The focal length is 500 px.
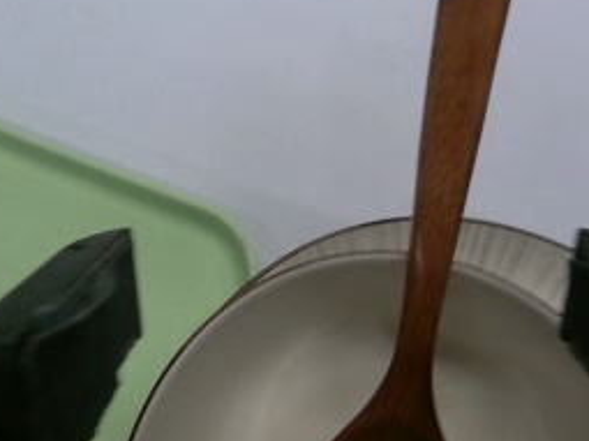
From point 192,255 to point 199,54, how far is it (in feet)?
0.376

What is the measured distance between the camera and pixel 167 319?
18.9 centimetres

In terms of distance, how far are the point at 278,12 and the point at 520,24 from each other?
0.128 metres

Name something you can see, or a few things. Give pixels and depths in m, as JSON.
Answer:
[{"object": "round white bowl", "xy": [513, 329], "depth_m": 0.119}, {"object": "brown wooden spoon", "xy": [430, 250], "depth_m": 0.112}]

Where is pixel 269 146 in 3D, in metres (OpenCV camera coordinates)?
(-0.011, -0.034, 0.229)

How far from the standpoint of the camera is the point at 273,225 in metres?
0.211

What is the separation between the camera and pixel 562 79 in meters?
0.240

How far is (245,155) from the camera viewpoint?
0.227m

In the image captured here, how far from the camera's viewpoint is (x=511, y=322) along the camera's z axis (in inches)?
4.66

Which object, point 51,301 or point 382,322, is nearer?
point 51,301

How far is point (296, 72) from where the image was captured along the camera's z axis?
249mm

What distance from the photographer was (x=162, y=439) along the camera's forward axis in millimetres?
112

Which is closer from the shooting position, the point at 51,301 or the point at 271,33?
the point at 51,301

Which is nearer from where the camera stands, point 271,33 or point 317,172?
point 317,172

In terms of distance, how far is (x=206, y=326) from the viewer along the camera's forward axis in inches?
4.55

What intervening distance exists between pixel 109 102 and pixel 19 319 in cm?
20.1

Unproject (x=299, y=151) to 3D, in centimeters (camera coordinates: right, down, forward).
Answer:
(0.2, -3.1, 22.7)

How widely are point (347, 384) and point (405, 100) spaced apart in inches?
5.76
